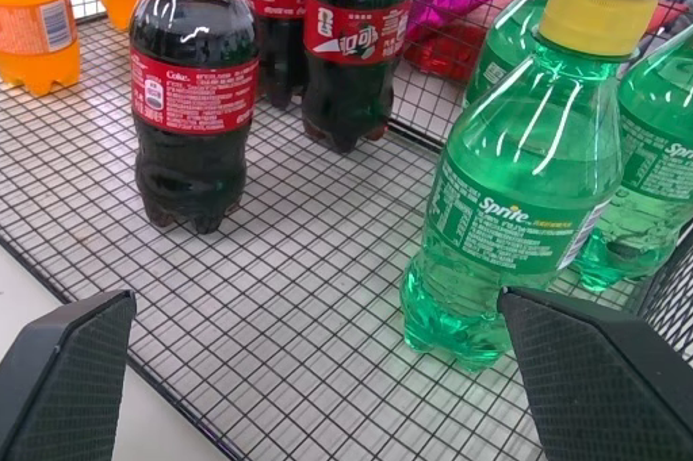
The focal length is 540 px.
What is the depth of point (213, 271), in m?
0.288
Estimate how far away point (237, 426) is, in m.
0.228
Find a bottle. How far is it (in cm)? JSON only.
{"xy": [528, 169], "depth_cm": 18.0}
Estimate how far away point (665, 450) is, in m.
0.062
